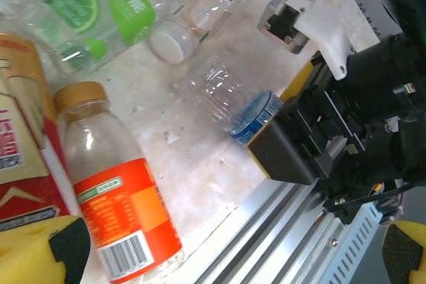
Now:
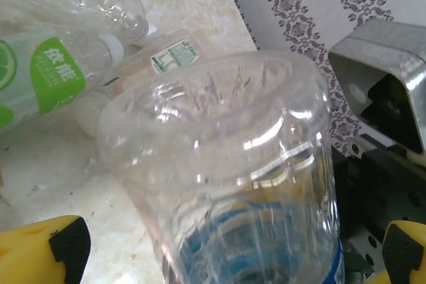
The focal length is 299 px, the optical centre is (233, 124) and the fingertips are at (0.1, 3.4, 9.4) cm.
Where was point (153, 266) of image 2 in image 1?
[240, 170]
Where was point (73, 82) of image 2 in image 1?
[145, 13]
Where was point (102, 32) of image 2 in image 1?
out of view
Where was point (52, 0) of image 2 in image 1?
out of view
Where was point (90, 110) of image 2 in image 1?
[165, 38]
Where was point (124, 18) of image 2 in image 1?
out of view
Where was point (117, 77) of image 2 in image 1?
[183, 5]
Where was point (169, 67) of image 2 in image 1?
out of view
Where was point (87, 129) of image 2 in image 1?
[166, 56]
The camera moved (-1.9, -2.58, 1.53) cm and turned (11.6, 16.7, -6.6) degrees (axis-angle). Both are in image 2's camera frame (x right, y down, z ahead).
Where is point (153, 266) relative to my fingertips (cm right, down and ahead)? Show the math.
Match in image 1: (240, 170)
Lens distortion: small
With the camera's turn undone = (240, 170) rotated by (-11.6, -16.7, 6.6) degrees = (139, 234)
Parallax in y = 234 − 266 = -32 px
Pixels from centre = 234 − 124 = 110 px
Depth = (focal length × move down − pixels from centre × move ahead) / parallax = (299 × (-2.58) − 110 × 1.53) / (-32) = (-771.42 − 168.3) / (-32) = -939.72 / (-32) = 29.4 cm
Right of the camera = (x − centre x) × depth / focal length = (153 − 233) × 29.4 / 299 = -7.9 cm
Down from the camera = (y − centre y) × depth / focal length = (266 − 124) × 29.4 / 299 = 14.0 cm
Offset = (right, down, depth) − fingertips = (-7.9, 14.0, 29.4) − (0.1, 3.4, 9.4) = (-8.0, 10.6, 20.0) cm
Between the fingers? no
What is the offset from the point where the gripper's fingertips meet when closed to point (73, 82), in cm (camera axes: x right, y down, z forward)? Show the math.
Match in image 1: (145, 13)
Lens distortion: small
With the camera's turn undone = (145, 13) rotated by (-11.6, -16.7, 6.6) degrees = (59, 53)
Parallax in y = 53 − 82 = -29 px
Pixels from centre = 53 − 124 = -71 px
Depth = (focal length × move down − pixels from centre × move ahead) / parallax = (299 × (-2.58) − (-71) × 1.53) / (-29) = (-771.42 − (-108.63)) / (-29) = -662.79 / (-29) = 22.9 cm
Right of the camera = (x − centre x) × depth / focal length = (73 − 233) × 22.9 / 299 = -12.3 cm
Down from the camera = (y − centre y) × depth / focal length = (82 − 124) × 22.9 / 299 = -3.2 cm
Offset = (right, down, depth) − fingertips = (-12.3, -3.2, 22.9) − (0.1, 3.4, 9.4) = (-12.4, -6.6, 13.5) cm
Between the fingers? no
